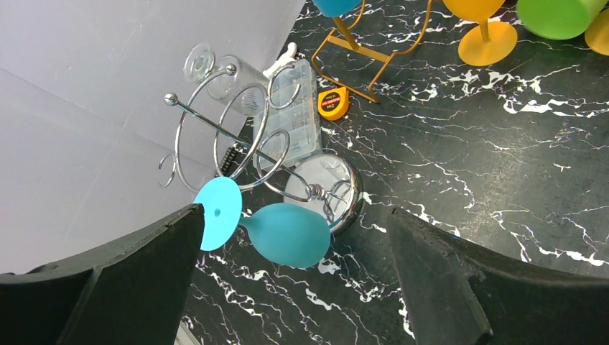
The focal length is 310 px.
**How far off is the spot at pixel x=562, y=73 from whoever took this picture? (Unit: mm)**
389 millimetres

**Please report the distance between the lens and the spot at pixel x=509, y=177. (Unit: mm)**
386 millimetres

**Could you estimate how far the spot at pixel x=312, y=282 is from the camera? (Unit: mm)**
496 millimetres

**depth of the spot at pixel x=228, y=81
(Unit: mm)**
403 millimetres

